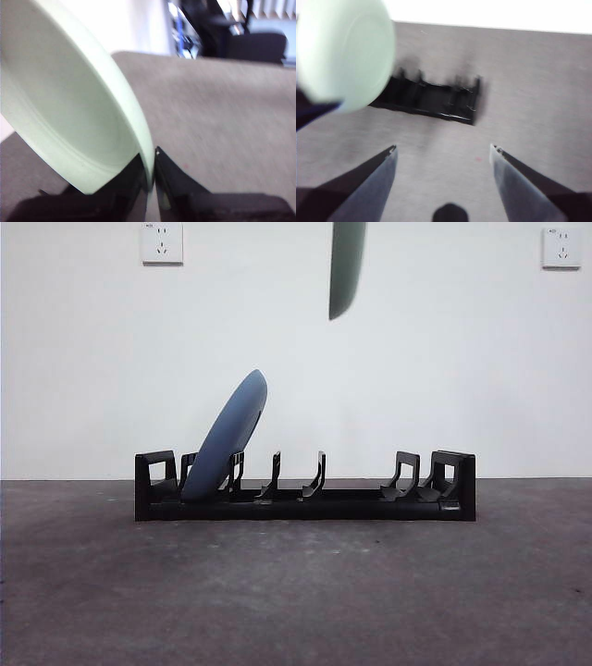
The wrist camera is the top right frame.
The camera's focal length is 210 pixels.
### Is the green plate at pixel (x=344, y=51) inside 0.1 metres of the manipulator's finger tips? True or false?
False

